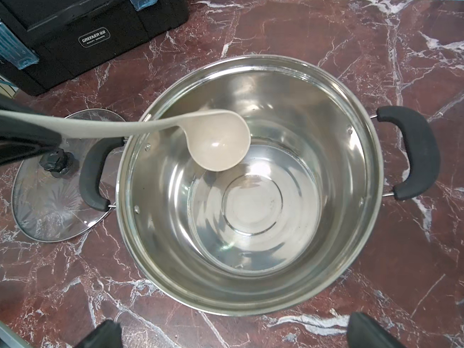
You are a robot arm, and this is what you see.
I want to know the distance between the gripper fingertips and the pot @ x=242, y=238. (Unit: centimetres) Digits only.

23.3

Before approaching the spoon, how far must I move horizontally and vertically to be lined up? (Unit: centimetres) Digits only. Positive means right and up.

[-2.4, 1.4]

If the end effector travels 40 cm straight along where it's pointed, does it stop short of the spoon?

Nope

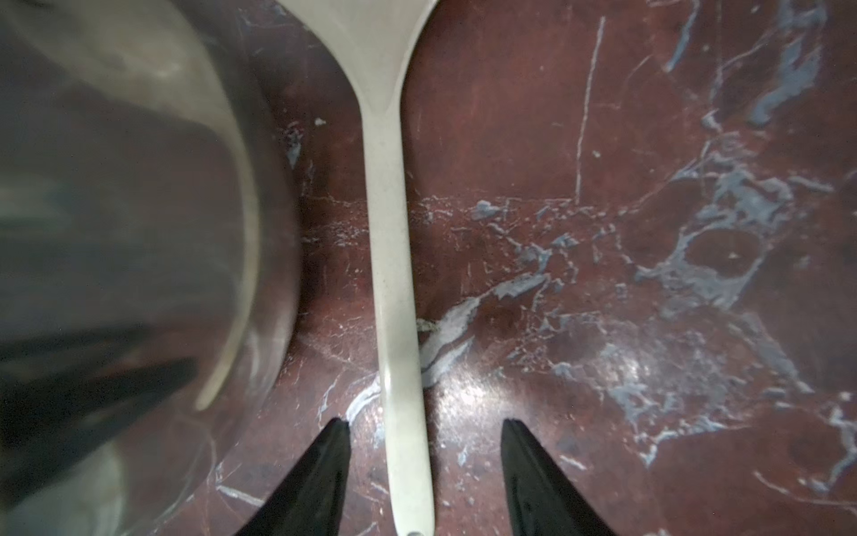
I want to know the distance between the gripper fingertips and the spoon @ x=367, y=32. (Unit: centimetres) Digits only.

14.1

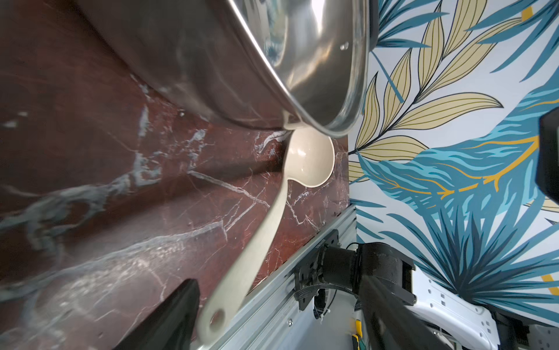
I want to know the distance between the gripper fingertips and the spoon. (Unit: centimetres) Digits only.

23.8

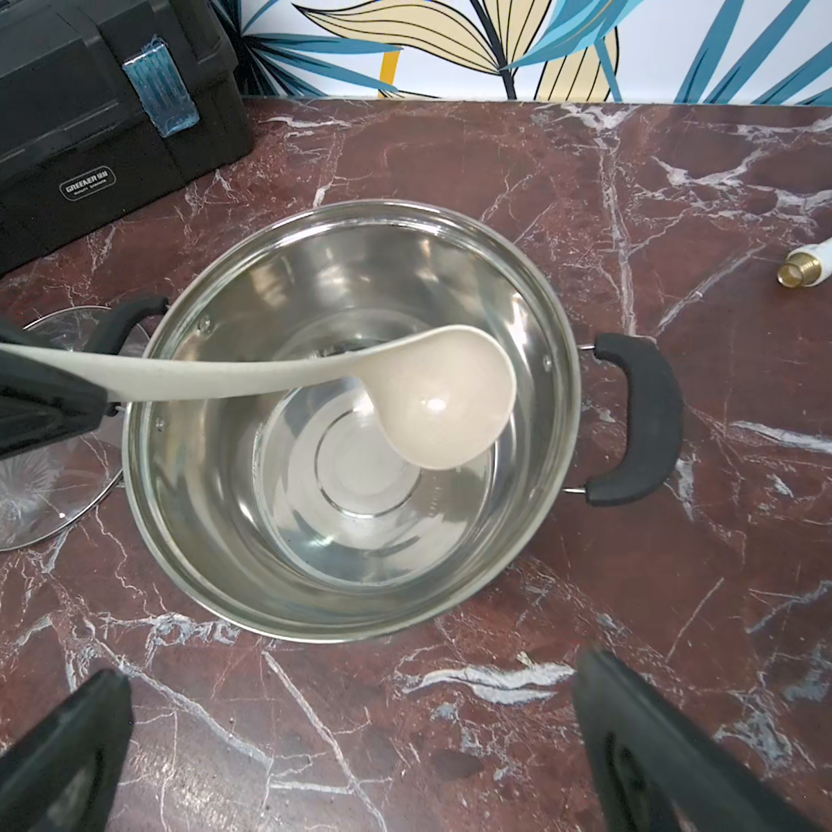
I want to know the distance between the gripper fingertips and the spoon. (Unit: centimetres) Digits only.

20.0

